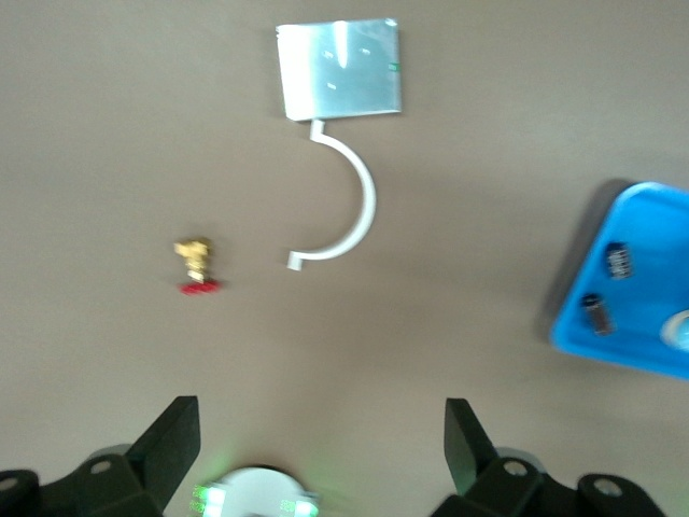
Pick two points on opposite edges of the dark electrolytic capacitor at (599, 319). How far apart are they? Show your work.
True size: about 6.8 cm
Edges: (588, 294), (607, 334)
Apparent size = sqrt((607 - 588)^2 + (334 - 294)^2) = 44 px
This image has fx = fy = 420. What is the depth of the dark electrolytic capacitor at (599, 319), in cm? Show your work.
Depth = focal length * true size / apparent size = 420 * 6.8 / 44 = 64.9 cm
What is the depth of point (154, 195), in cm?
55.0
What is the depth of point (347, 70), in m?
0.473
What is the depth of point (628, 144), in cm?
55.3
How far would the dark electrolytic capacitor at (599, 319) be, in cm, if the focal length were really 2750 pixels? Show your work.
Depth = focal length * true size / apparent size = 2750 * 6.8 / 44 = 425.0 cm
